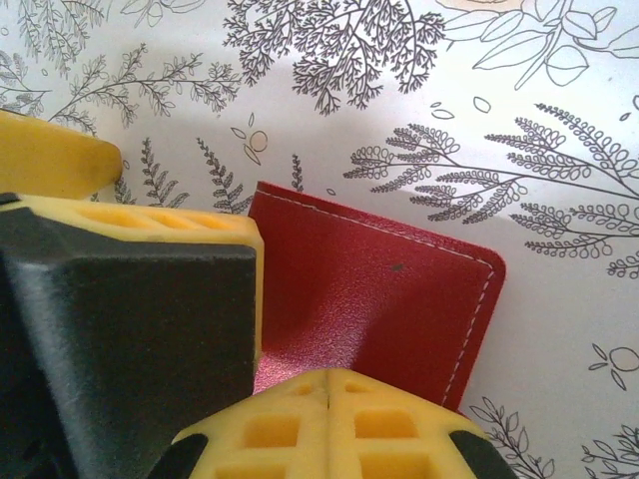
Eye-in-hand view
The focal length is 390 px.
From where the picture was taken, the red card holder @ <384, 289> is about 106 millimetres away.
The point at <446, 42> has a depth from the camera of 108 millimetres.
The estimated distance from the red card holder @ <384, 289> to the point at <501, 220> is 36 millimetres.
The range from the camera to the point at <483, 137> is 104 millimetres.
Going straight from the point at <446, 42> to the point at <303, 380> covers 97 millimetres.
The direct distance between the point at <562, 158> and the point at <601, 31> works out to 31 millimetres.
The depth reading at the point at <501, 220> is 102 millimetres.
